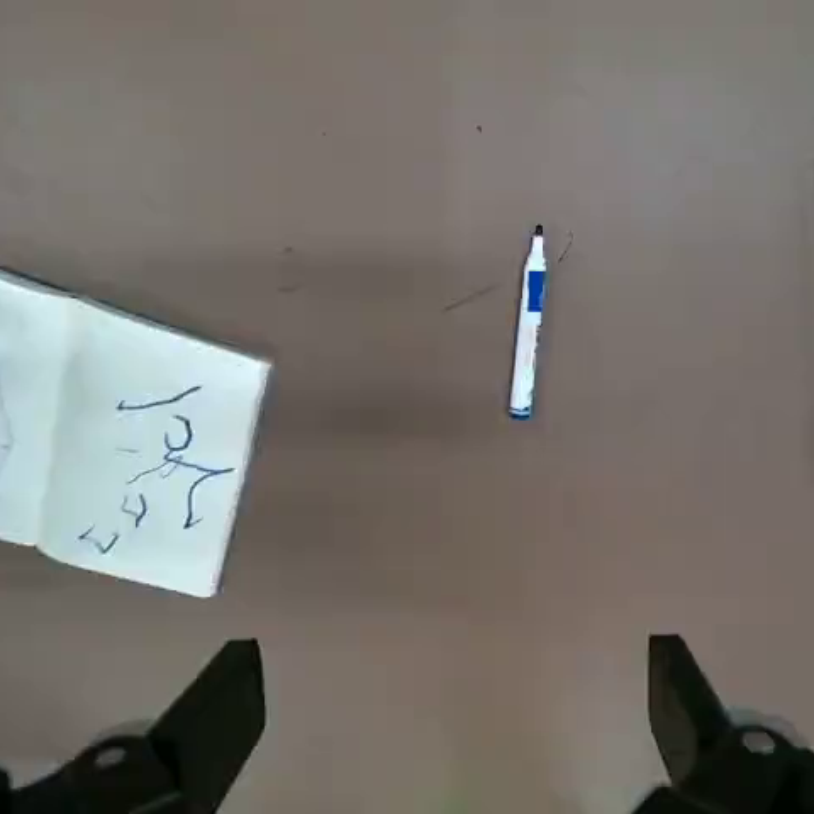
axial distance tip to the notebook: 34.1 cm
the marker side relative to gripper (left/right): Right
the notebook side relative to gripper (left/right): Left
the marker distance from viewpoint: 46.1 cm
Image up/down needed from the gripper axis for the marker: Up
